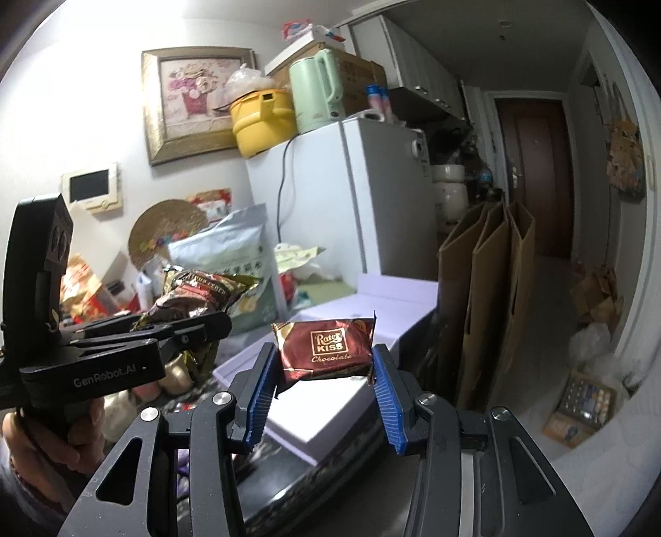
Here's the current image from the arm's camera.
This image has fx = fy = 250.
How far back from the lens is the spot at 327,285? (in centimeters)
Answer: 68.4 centimeters
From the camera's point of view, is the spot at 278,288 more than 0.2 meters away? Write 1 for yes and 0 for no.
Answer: 1
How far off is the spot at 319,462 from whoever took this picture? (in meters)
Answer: 0.261 meters
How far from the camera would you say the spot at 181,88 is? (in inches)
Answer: 23.8 inches
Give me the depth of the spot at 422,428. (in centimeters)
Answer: 6.4 centimeters
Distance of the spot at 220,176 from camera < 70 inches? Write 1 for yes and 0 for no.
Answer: 1
